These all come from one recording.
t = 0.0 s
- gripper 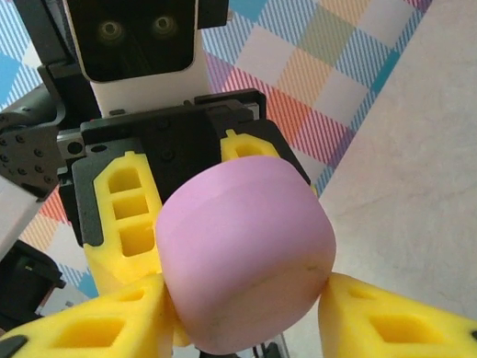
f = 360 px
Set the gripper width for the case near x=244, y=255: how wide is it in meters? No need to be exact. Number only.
0.04
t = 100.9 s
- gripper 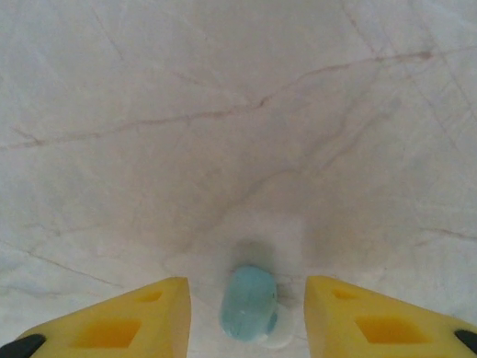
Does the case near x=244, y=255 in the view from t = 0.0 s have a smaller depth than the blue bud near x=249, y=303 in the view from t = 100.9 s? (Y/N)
Y.
